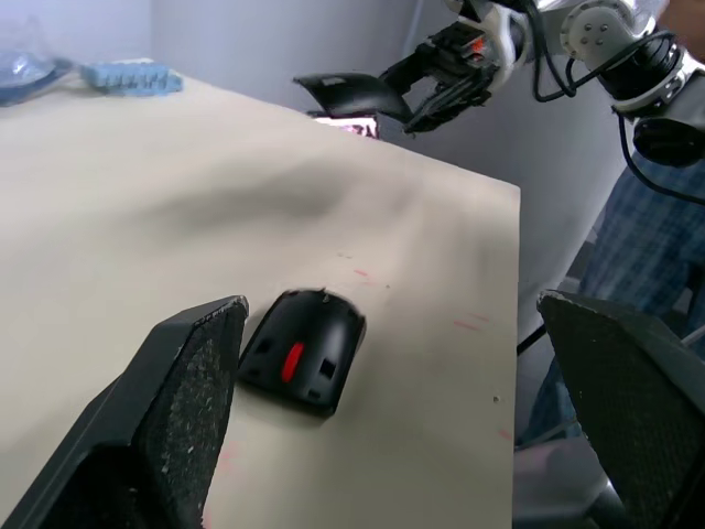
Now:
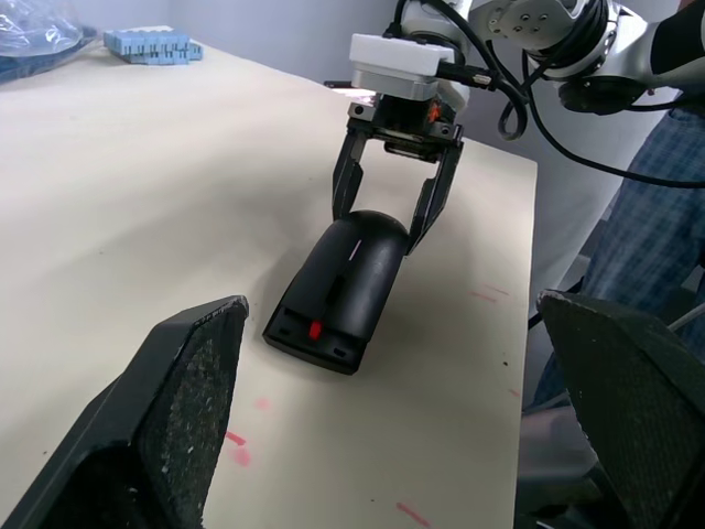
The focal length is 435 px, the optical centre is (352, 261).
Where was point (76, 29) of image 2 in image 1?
[47, 60]
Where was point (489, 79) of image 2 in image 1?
moved
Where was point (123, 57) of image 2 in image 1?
[100, 89]
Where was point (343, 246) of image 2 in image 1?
moved
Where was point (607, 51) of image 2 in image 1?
moved
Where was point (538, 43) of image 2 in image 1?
moved
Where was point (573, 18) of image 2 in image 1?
moved
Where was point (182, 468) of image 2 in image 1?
on the gripper
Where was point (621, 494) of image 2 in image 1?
on the gripper
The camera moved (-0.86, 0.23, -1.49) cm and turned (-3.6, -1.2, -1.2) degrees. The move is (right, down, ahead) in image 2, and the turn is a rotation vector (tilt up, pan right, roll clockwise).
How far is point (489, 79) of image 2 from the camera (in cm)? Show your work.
Same point in image 1: it moved, so can't triangulate
Estimated depth: about 23.1 cm
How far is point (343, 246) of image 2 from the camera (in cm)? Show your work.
Same point in image 1: it moved, so can't triangulate
Estimated depth: about 26.6 cm
